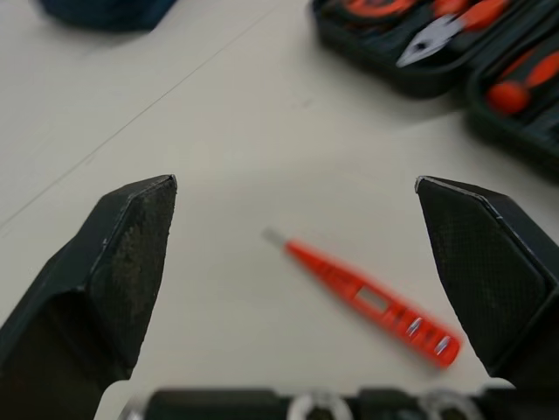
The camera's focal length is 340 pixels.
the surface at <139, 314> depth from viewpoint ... 72 mm
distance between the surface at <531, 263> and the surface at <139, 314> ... 75 mm
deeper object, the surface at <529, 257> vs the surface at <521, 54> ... the surface at <521, 54>
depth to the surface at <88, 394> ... 61 mm
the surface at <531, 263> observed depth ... 57 mm
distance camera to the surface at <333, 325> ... 188 mm
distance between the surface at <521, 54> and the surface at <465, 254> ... 219 mm
